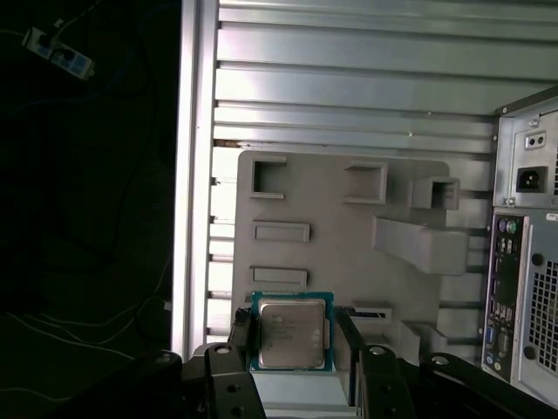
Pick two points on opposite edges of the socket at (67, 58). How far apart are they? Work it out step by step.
True size ~ 24.8 cm
Endpoints: (25, 35), (93, 73)
Size in the image = sqrt((93 - 25)**2 + (73 - 35)**2) = 78 px
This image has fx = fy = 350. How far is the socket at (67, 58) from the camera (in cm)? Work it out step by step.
Distance = focal length * true size / size in the image = 350 * 24.8 / 78 = 111.3 cm
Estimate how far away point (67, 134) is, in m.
1.17
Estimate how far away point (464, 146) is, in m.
0.36
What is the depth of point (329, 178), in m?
0.35
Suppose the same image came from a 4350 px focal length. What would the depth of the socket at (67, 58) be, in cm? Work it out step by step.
Distance = focal length * true size / size in the image = 4350 * 24.8 / 78 = 1383.1 cm
